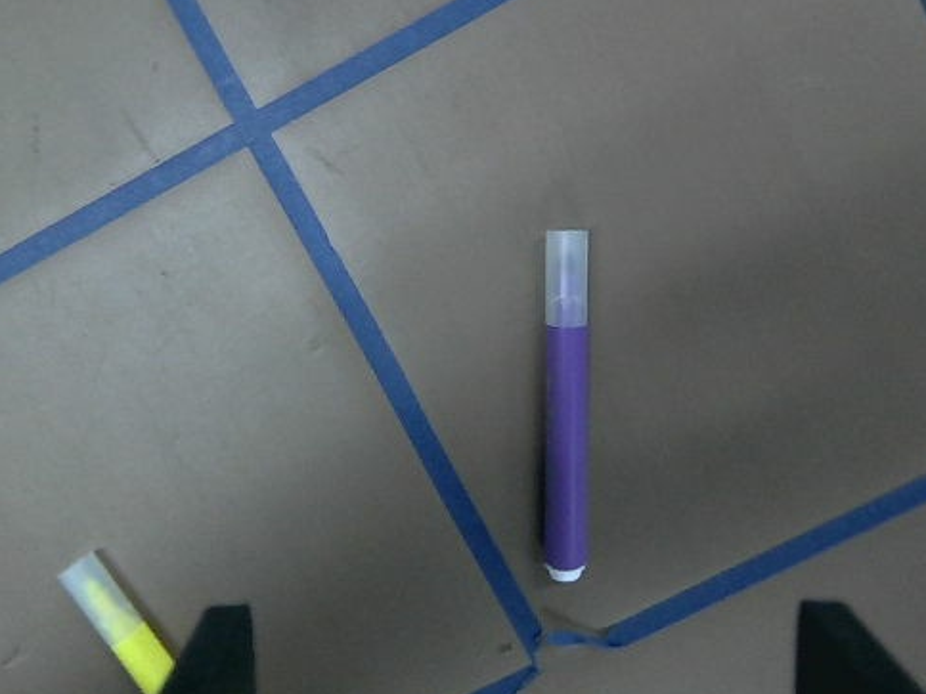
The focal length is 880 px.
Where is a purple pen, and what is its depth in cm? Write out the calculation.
Pixel: (563, 243)
Endpoints: (565, 582), (567, 230)
Size in pixels = √((567 − 565)² + (582 − 230)²) = 352 px
Physical size ≈ 12.4 cm
Depth = focal length × physical size ÷ size in pixels = 880 × 12.4 ÷ 352 = 31.0 cm
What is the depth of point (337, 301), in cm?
31.0
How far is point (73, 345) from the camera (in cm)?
31.7
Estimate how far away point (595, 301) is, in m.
0.304
